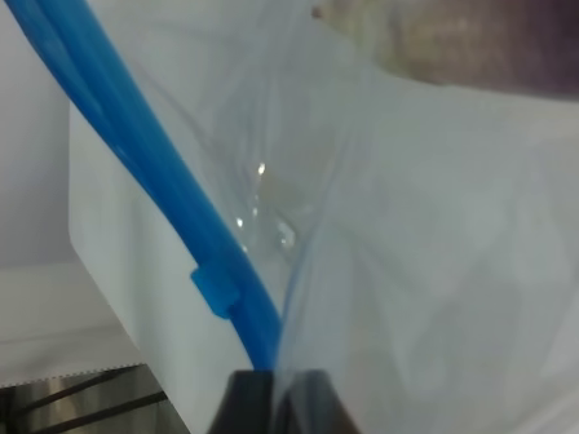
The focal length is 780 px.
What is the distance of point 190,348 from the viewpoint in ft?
1.865

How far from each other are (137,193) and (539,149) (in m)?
0.418

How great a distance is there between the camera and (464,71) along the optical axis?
30.2cm

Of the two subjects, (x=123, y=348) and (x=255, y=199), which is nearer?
(x=255, y=199)

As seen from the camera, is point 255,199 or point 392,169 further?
point 255,199

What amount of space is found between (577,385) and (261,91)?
24.4cm

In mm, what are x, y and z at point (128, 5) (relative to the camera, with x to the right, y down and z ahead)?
(-126, -165, 614)

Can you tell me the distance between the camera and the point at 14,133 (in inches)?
33.26

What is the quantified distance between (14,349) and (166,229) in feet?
3.307

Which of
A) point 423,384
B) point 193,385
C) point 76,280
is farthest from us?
point 76,280

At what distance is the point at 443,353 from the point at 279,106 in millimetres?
170

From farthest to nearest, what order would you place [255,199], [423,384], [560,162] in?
1. [255,199]
2. [423,384]
3. [560,162]

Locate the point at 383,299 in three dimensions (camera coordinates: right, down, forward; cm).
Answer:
(4.2, 3.7, 35.7)

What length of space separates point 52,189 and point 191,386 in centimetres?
40.9

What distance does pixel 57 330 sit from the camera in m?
1.484

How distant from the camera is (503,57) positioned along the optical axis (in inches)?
11.21

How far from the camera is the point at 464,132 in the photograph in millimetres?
306

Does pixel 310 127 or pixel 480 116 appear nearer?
pixel 480 116

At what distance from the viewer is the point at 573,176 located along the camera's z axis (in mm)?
266

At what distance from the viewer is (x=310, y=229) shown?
0.398 meters

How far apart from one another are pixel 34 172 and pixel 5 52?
139 mm

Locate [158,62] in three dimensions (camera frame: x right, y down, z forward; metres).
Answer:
(-0.095, -0.112, 0.570)

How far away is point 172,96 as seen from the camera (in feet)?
1.811
